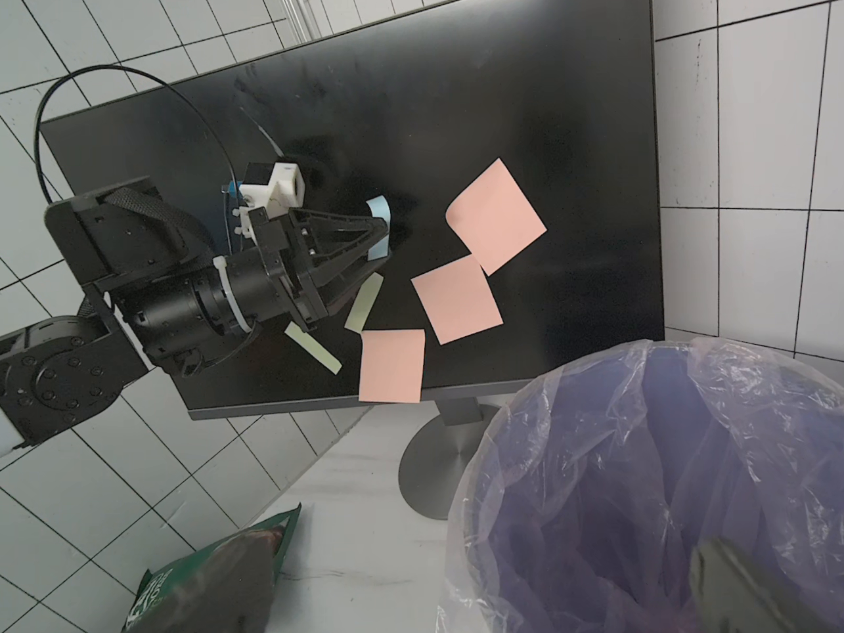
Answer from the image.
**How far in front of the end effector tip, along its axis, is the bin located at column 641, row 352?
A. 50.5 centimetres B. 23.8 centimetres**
B.

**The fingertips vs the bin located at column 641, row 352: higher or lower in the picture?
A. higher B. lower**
B.

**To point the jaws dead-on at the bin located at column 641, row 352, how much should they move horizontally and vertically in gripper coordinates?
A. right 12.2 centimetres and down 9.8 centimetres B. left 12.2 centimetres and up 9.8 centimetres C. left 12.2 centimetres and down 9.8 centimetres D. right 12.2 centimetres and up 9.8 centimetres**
A.

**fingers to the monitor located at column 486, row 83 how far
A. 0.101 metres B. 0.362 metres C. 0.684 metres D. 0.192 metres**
B.

